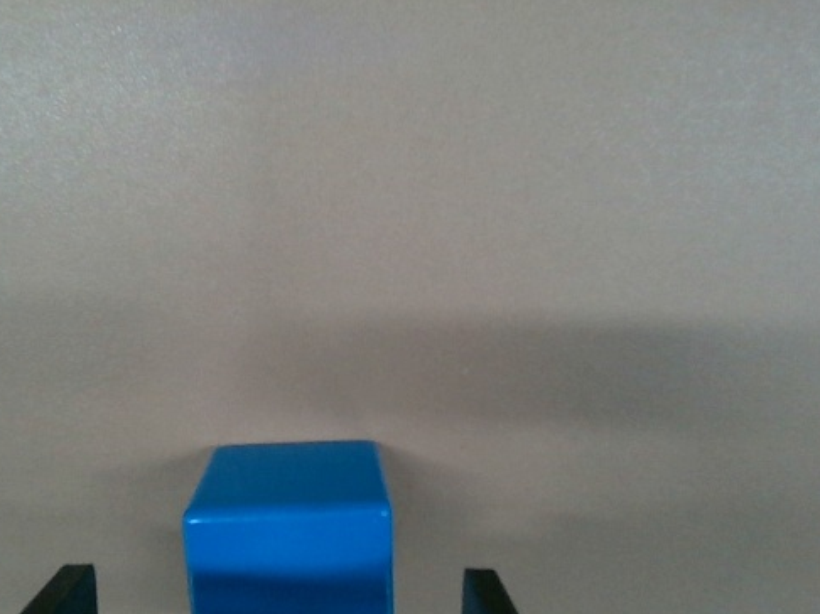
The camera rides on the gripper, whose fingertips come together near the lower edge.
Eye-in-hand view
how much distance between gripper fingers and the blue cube 8 millimetres
